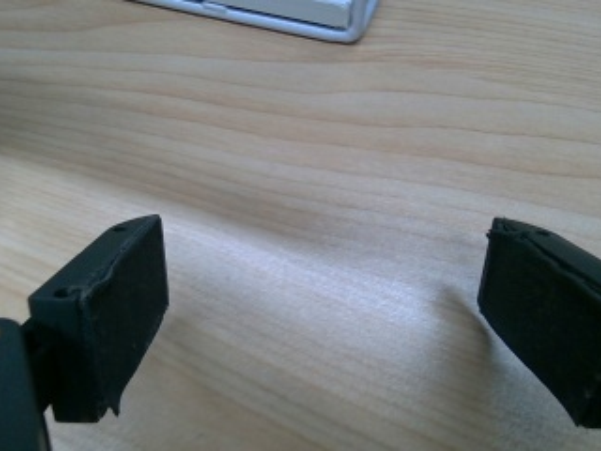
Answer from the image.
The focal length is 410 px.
Comparing how far the surface at <261, 380> and the surface at <312, 38> are from the camera, the farther is the surface at <312, 38>.
Comparing how far the surface at <393, 269> and the surface at <70, 329> are from the camera, the farther is the surface at <393, 269>.
Comparing how far the surface at <301, 70> and the surface at <438, 260> are from the camera, the farther is the surface at <301, 70>.
The camera sees the surface at <485, 357> at a depth of 101 millimeters.
